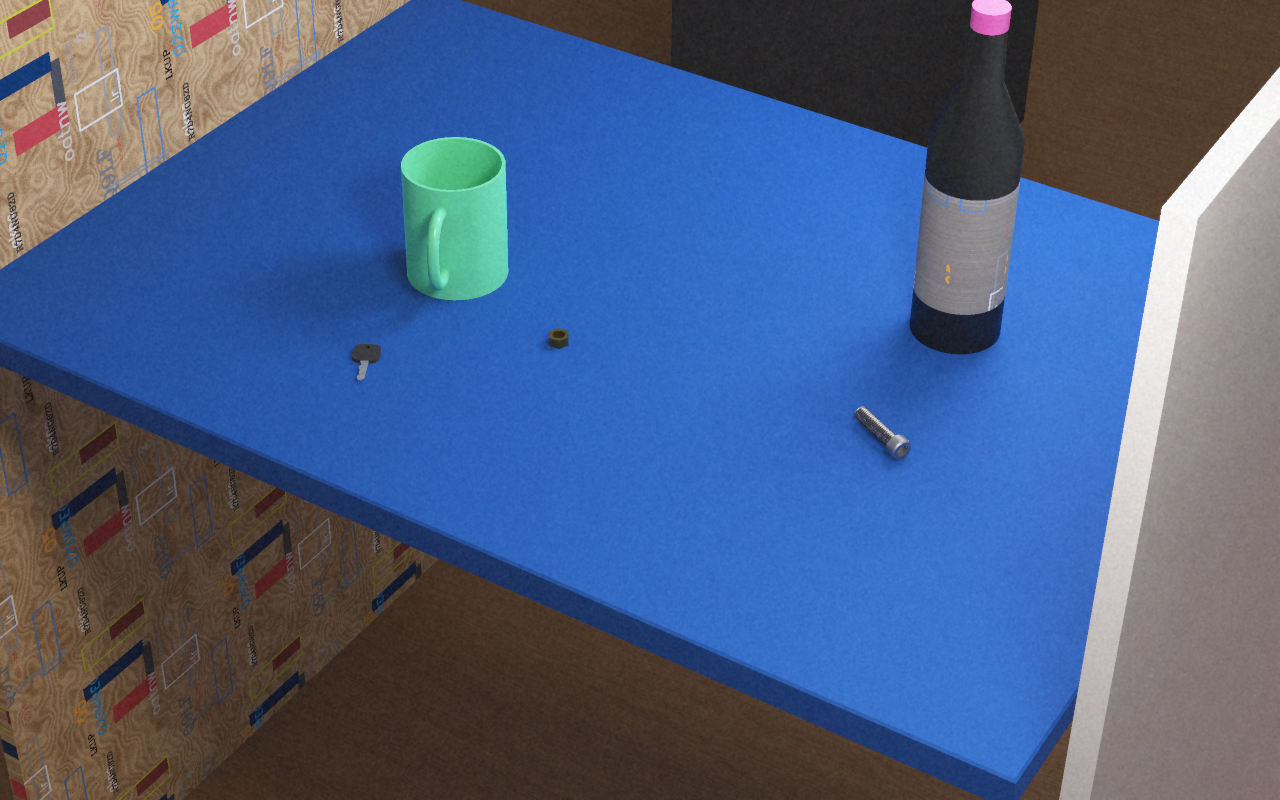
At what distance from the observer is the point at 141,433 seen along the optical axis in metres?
2.273

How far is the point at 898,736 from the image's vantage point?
5.227ft

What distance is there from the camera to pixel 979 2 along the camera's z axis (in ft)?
5.872

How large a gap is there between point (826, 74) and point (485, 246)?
1292 mm

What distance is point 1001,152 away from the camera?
5.992ft

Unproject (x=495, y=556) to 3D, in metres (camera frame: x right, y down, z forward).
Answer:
(-0.107, 0.116, 1.730)

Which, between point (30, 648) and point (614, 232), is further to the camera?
point (30, 648)

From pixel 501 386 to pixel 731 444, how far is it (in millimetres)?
198

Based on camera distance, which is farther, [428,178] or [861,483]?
[428,178]

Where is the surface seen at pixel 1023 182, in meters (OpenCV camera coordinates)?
(0.352, -0.200, 2.153)

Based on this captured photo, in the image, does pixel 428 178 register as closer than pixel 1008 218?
No

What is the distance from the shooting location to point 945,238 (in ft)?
6.154

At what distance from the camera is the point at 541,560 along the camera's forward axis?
172.5 cm

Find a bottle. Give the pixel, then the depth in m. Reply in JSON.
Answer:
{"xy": [969, 198], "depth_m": 1.846}

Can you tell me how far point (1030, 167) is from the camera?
11.915 feet

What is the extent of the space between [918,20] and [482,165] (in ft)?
4.446

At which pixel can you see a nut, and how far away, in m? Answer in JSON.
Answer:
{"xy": [558, 338], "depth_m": 1.934}

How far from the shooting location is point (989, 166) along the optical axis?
1.828 metres

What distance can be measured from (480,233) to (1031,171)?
1833 millimetres
